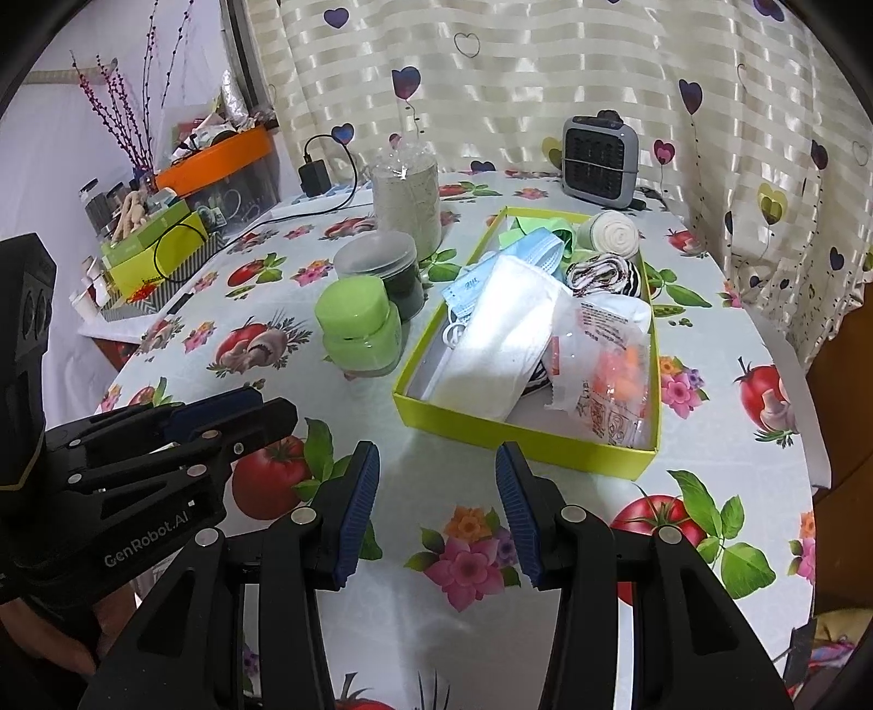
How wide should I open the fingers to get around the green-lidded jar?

About 5.7 centimeters.

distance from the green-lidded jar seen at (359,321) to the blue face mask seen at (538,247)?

About 12.2 centimeters.

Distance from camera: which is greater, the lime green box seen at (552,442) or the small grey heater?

The small grey heater.

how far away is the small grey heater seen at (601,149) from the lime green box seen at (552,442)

About 42.6 centimeters.

